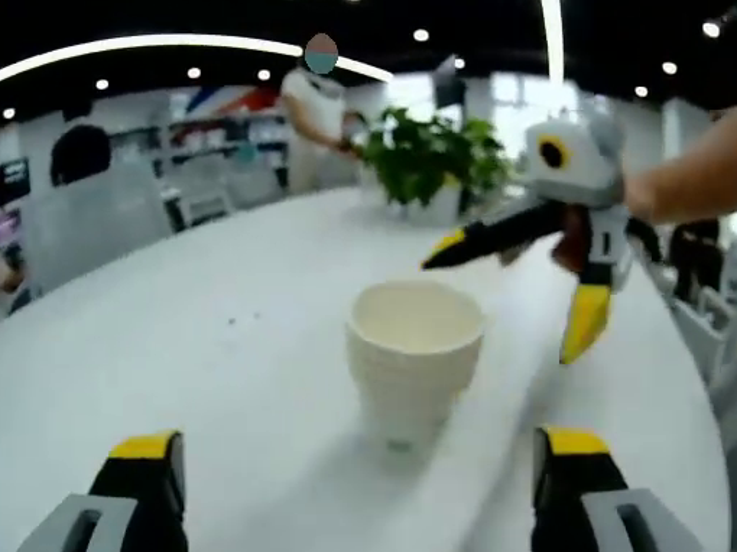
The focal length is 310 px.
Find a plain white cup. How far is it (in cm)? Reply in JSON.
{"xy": [405, 377], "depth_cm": 13.4}
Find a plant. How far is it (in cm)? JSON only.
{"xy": [418, 156], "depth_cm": 61.5}
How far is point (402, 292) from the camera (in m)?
0.18
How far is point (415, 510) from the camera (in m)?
0.16
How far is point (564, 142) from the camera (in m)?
0.16
